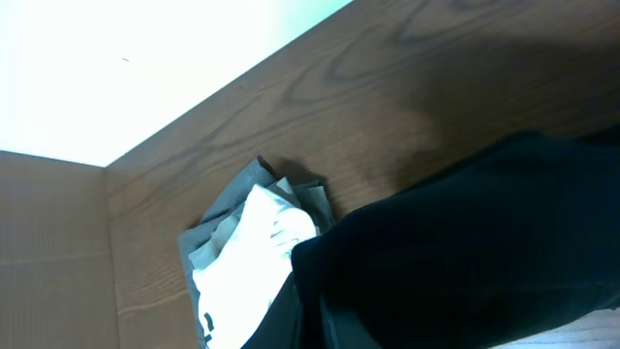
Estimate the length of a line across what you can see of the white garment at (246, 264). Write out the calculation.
Real size ≈ 19.3 cm
Edge pixels: (204, 332), (286, 201)
Size in the image = sqrt((286 - 204)^2 + (332 - 201)^2) = 155 px
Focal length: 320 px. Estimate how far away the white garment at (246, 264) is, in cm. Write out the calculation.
Depth = focal length * real size / size in the image = 320 * 19.3 / 155 = 39.8 cm
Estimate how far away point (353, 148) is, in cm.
46.9
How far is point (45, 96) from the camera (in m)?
0.515
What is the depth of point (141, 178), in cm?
69.5
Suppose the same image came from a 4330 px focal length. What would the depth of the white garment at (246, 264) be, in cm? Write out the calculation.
Depth = focal length * real size / size in the image = 4330 * 19.3 / 155 = 539.2 cm
